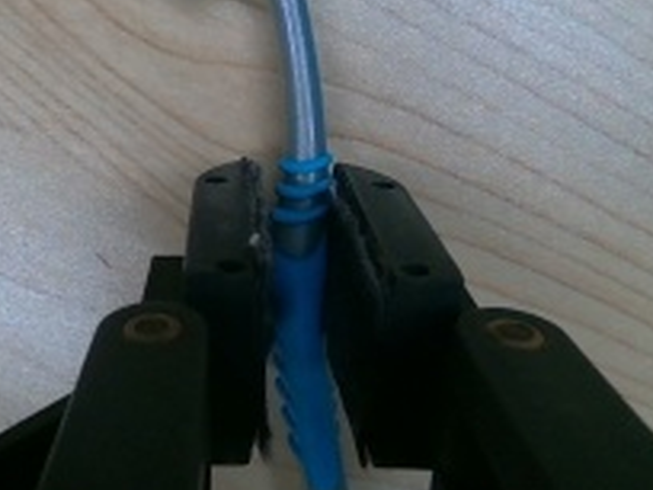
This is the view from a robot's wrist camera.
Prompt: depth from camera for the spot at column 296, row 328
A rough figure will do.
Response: I'd say 4 inches.

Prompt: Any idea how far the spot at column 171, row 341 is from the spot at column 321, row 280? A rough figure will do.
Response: Estimated: 1 inch.

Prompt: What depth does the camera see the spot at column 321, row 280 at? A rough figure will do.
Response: Looks like 4 inches.

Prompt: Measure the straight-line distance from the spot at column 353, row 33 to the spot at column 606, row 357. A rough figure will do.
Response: Around 3 inches.

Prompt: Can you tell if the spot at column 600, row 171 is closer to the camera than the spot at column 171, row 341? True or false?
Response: False.

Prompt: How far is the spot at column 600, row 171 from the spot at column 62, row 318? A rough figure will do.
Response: They're about 4 inches apart.

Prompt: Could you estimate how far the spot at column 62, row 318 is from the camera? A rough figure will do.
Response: About 4 inches.

